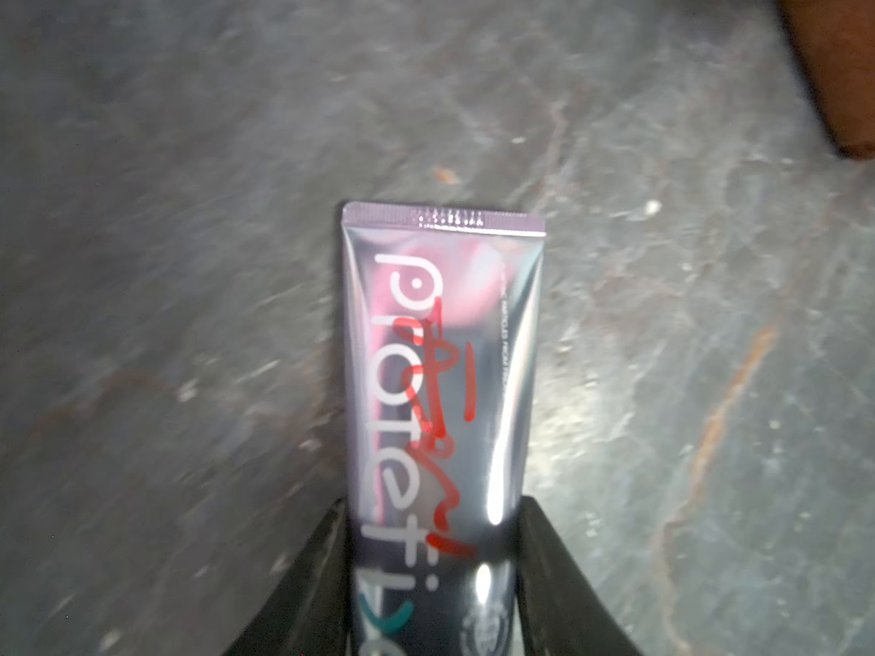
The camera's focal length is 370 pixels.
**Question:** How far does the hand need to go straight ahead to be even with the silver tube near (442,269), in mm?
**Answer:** About 31 millimeters.

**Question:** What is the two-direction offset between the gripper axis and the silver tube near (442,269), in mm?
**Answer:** Right: 4 millimeters / up: 55 millimeters.

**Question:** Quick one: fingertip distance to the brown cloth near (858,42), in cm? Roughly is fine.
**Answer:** About 19 centimeters.

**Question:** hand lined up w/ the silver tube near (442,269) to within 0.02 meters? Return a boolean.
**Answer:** False

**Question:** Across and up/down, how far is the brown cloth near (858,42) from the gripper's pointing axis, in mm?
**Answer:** Right: 133 millimeters / up: 109 millimeters.

